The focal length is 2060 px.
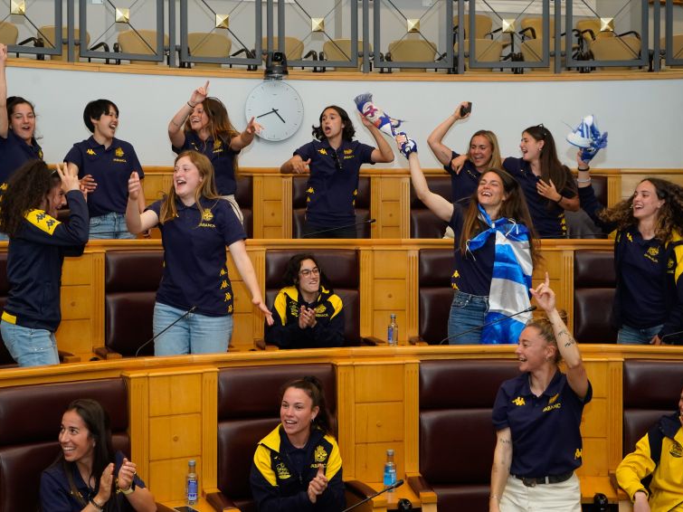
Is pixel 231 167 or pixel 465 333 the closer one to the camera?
pixel 465 333

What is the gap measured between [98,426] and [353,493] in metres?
1.24

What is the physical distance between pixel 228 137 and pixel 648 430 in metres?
4.22

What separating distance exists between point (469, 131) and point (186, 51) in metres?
2.17

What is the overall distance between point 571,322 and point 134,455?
4159 millimetres

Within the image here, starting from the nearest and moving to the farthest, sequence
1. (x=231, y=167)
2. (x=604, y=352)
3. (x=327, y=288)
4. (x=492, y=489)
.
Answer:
(x=492, y=489), (x=604, y=352), (x=327, y=288), (x=231, y=167)

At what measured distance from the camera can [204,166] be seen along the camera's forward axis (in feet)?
27.6

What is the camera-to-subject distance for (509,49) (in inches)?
703

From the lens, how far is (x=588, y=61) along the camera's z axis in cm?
1551

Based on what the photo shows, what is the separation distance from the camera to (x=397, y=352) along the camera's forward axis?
316 inches

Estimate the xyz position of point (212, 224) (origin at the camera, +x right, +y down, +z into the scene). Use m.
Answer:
(-0.52, -0.13, 8.30)

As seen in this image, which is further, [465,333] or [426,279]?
[426,279]

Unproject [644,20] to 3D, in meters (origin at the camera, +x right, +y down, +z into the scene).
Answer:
(2.29, -1.78, 15.53)

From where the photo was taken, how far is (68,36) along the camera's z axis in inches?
585

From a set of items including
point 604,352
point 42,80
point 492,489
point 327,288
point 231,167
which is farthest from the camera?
point 42,80

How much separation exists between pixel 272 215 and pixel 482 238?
569cm

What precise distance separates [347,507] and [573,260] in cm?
394

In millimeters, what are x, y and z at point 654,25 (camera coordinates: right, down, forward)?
(2371, -1744, 15578)

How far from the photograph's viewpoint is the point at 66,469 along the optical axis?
6451 millimetres

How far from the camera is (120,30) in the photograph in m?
17.2

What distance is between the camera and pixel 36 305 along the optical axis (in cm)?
781

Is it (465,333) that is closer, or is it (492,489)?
(492,489)

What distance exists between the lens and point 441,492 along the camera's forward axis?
7.57 meters
